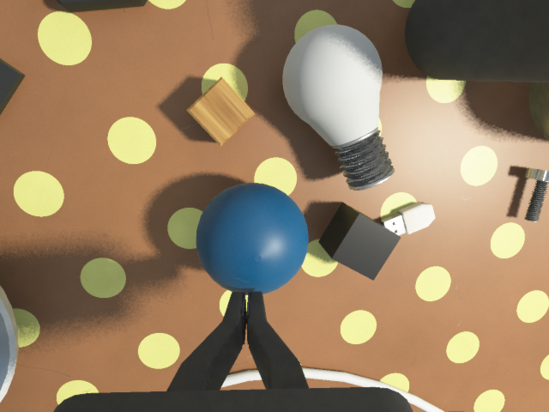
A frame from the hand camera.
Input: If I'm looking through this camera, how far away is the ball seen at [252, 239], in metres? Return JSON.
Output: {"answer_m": 0.162}
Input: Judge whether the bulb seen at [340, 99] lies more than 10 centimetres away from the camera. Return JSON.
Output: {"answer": true}
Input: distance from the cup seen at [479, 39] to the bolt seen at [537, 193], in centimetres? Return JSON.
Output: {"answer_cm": 13.0}
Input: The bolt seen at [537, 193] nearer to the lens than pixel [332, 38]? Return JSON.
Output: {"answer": false}
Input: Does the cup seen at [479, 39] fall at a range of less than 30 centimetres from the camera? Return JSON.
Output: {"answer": true}
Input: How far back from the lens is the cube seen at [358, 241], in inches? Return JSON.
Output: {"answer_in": 7.9}
